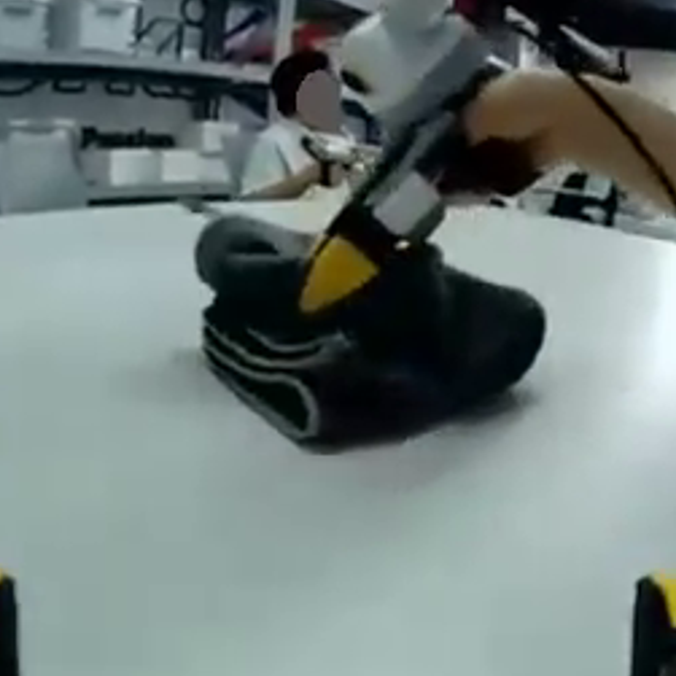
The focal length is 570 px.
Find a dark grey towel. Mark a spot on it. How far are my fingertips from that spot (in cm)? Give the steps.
Where the fingertips would meet: at (342, 546), depth ≈ 12.4 cm
Dark grey towel: at (432, 340), depth ≈ 29.8 cm
Ahead = object depth - fingertip depth = 29.8 - 12.4 = 17.4 cm
Right of the fingertips ≈ 4.4 cm
Down from the fingertips ≈ -4.3 cm
Distance = √(ahead² + right² + down²) = √(17.4² + 4.4² + (-4.3)²) = 18.5 cm
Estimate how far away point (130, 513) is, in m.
0.207
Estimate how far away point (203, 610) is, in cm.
16.4
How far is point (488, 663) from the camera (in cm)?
15.1
